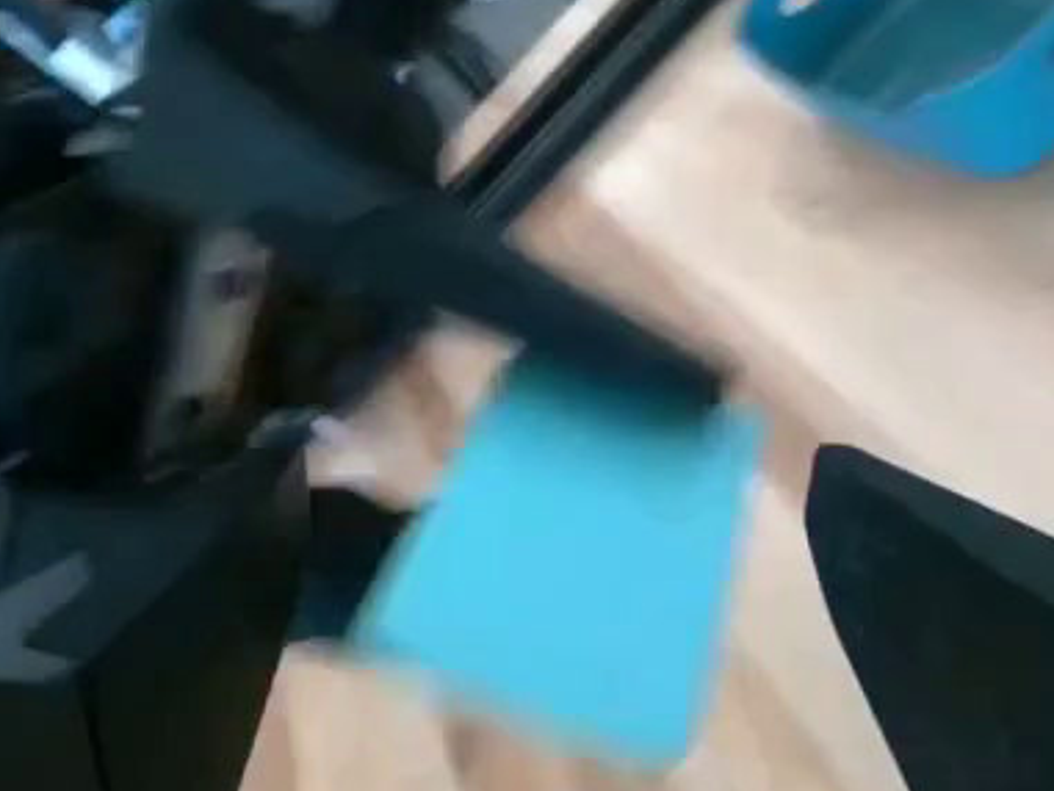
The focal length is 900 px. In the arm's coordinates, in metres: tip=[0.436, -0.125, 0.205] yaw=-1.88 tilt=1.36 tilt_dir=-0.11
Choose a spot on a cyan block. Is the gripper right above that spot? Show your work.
Cyan block: at (562, 560)
Where the gripper would land: (565, 487)
Gap right in the picture ≈ 0.005 m
Gap up in the picture ≈ -0.019 m
Picture right, in the arm's axes = (cos(yaw), sin(yaw)) = (cos(-1.88), sin(-1.88)) = (-0.304, -0.953)
Picture up, in the arm's axes = (-sin(yaw), cos(yaw)) = (0.953, -0.304)
Move = gap right · picture right + gap up · picture up = 0.005 · (-0.304, -0.953) + (-0.019) · (0.953, -0.304) = (-0.020, 0.001) m
Target = tip + move = (0.436, -0.125) + (-0.020, 0.001) = (0.416, -0.124) m
Length of the move = √((-0.020)² + 0.001²) = 0.02002 m
Lined up (within 0.02 m)? 0.02002 ≥ 0.02, so no
